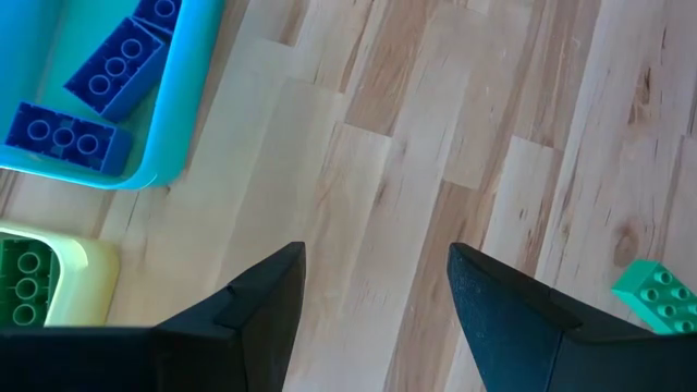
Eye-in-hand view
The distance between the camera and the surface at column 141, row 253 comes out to 24.5 centimeters.
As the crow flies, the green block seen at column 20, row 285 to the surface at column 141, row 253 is 6.7 centimeters.
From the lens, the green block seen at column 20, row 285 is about 21.8 centimeters away.
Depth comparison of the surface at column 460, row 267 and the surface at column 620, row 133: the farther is the surface at column 620, row 133.
